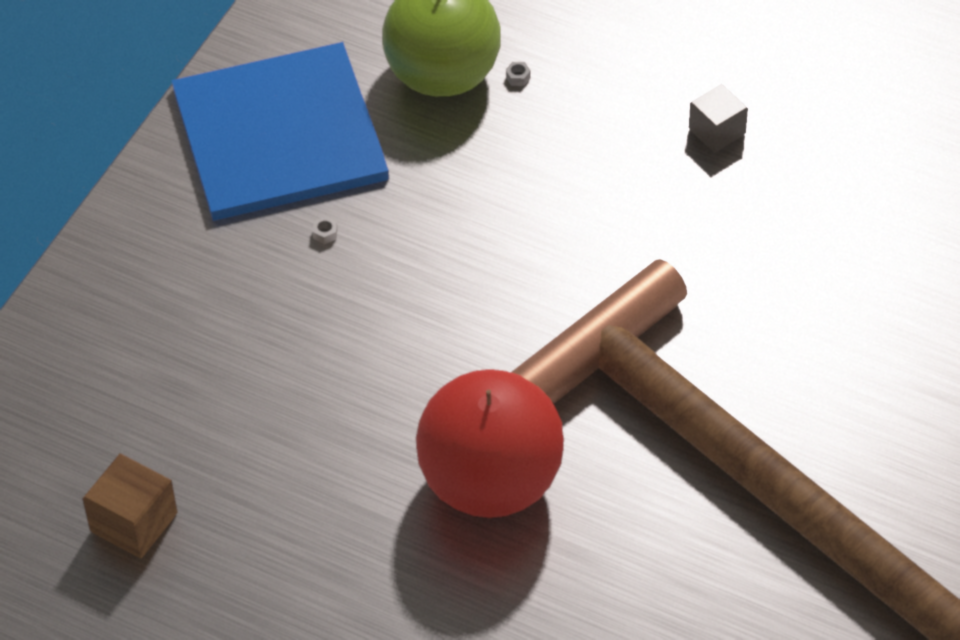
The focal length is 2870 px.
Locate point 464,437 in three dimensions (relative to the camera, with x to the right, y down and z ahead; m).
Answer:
(-0.008, 0.058, 1.417)

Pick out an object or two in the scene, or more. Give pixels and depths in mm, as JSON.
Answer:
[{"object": "nut", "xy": [518, 68], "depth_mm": 1646}, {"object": "tile", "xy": [279, 130], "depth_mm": 1614}]

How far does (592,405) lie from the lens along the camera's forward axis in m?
1.51

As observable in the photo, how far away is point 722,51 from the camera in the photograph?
165.5 centimetres

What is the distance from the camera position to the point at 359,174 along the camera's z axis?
5.229 feet

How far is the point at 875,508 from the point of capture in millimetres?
1464

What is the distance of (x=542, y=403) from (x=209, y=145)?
0.947 feet

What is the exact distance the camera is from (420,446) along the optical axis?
4.715ft

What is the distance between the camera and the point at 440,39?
5.219 ft

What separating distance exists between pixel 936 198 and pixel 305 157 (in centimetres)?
35.1

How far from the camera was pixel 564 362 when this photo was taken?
4.897 feet

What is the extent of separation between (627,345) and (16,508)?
0.33m

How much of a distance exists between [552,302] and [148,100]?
1.15m

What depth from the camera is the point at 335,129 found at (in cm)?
161.4

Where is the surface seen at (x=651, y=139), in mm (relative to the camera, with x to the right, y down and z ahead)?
(97, -102, 1616)

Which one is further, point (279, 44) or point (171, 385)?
point (279, 44)

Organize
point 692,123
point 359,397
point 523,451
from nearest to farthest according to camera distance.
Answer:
point 523,451 → point 359,397 → point 692,123

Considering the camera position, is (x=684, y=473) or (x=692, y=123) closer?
(x=684, y=473)
